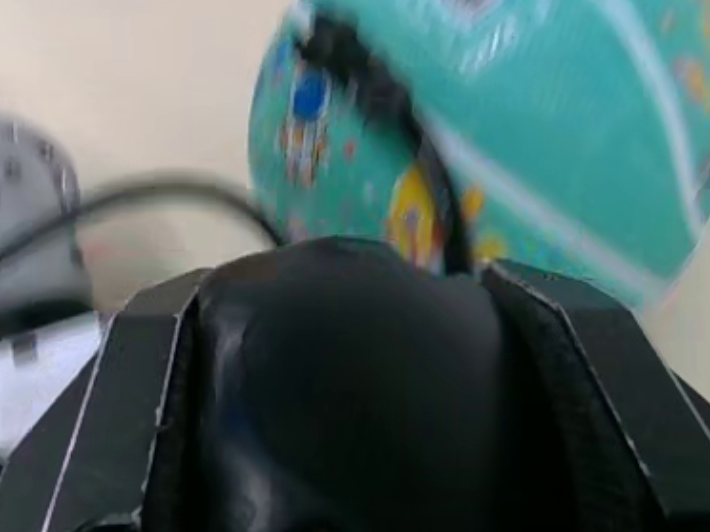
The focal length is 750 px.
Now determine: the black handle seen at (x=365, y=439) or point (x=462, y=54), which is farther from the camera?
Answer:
point (x=462, y=54)
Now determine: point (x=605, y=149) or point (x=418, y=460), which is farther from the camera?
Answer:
point (x=605, y=149)
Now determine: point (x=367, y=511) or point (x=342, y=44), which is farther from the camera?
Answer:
point (x=342, y=44)
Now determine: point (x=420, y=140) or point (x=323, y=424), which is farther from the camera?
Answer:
point (x=420, y=140)
